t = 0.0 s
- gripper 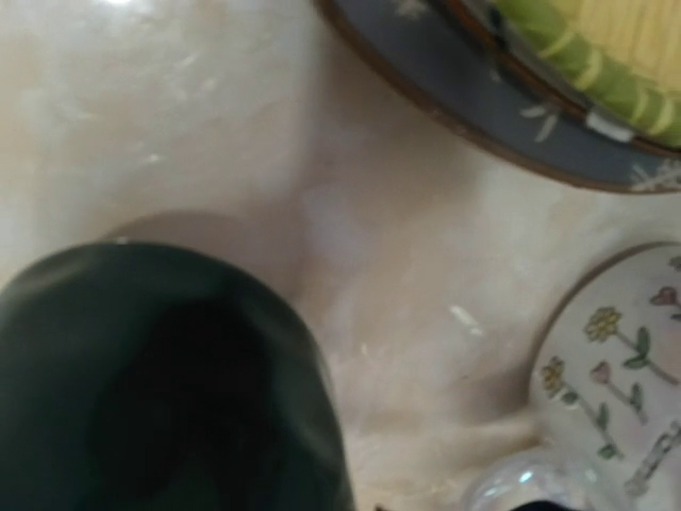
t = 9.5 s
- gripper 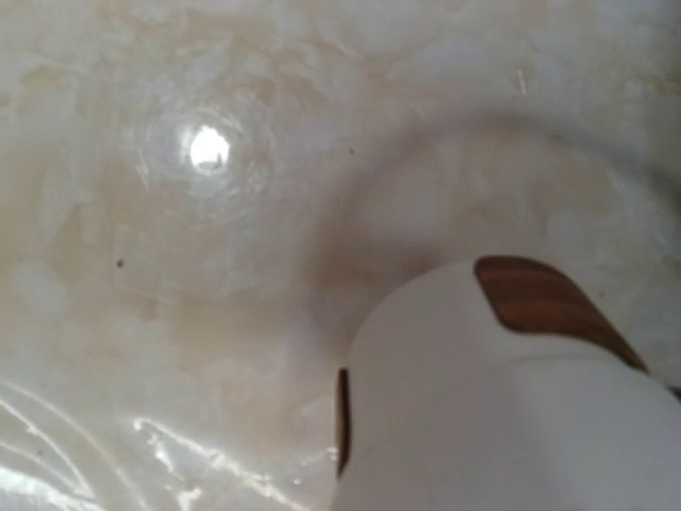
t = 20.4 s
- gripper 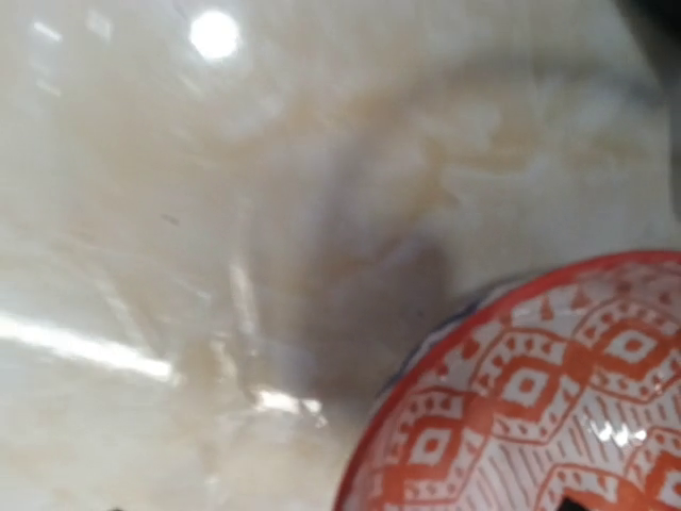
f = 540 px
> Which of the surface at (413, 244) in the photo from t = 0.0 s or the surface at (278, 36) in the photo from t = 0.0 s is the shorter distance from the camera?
the surface at (278, 36) in the photo from t = 0.0 s
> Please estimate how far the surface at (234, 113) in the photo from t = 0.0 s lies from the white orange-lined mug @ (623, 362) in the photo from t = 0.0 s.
11.7 cm
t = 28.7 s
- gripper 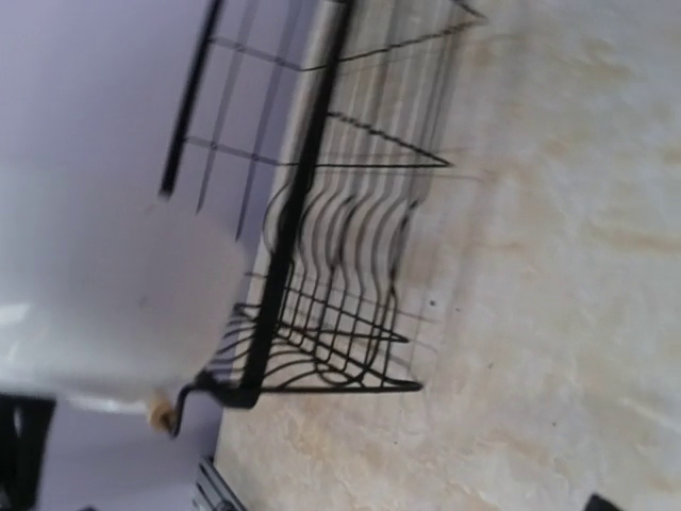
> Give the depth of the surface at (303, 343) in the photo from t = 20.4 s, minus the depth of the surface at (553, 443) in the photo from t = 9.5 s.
8.1 cm
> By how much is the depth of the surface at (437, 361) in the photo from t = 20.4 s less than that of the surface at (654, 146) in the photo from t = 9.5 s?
2.9 cm
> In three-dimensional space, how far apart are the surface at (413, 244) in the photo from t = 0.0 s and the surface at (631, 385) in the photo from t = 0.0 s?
6.8 cm
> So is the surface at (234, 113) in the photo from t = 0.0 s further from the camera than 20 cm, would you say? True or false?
false
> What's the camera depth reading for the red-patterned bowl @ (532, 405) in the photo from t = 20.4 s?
14.1 cm
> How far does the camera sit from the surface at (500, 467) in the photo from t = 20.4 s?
14.6 cm
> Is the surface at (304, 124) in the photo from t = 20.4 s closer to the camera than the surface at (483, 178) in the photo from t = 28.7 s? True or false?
true
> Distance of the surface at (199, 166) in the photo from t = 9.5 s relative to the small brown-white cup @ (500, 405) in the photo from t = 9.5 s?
10.8 cm
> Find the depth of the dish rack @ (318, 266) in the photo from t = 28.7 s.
56.9 cm
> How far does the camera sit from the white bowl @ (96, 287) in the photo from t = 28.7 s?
13.6 cm
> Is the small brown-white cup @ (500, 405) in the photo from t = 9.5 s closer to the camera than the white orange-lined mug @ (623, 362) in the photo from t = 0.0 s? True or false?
true
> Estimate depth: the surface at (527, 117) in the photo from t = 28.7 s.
36.9 cm
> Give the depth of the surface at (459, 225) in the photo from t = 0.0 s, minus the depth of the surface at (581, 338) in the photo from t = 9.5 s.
6.0 cm
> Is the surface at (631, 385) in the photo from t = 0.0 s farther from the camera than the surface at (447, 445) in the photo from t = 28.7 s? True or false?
false
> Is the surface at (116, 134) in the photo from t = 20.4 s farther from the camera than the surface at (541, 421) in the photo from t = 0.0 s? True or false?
false
